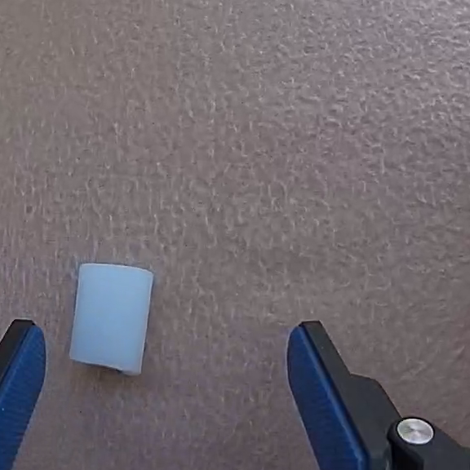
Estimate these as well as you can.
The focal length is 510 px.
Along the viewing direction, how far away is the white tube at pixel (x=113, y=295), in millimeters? 135mm
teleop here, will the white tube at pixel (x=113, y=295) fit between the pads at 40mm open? yep
